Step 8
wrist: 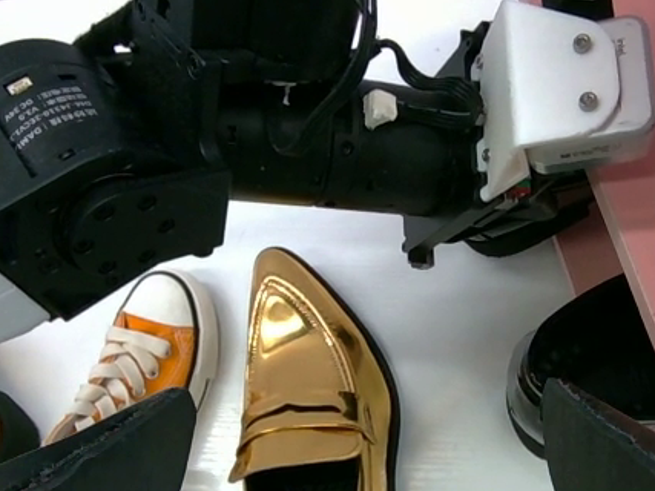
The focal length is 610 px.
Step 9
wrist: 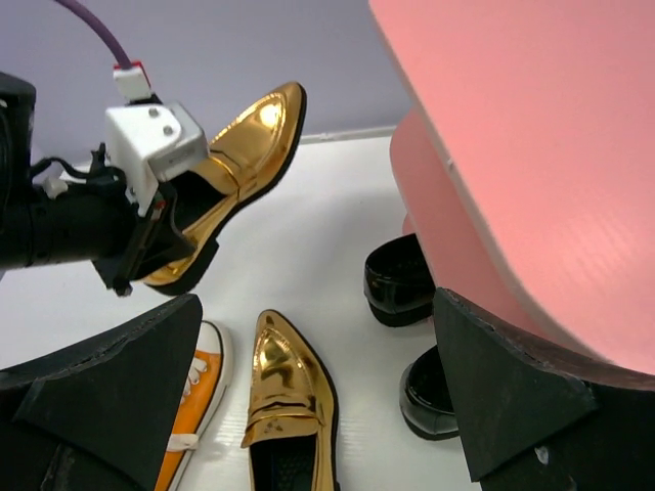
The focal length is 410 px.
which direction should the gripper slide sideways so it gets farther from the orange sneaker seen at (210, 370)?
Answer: Right
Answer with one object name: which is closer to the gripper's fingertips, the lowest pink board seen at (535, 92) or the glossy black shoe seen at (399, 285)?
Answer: The lowest pink board
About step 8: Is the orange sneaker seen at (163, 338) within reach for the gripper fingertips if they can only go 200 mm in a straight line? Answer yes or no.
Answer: No
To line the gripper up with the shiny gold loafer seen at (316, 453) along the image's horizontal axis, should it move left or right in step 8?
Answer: Left
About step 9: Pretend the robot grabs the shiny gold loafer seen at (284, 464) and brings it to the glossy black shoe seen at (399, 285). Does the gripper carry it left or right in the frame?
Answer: Right
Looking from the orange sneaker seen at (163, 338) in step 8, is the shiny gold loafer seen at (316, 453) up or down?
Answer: Down
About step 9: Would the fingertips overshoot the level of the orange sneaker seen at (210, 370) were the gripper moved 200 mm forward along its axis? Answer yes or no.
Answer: Yes
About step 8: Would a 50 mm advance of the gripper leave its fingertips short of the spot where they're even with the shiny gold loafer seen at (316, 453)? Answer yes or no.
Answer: Yes
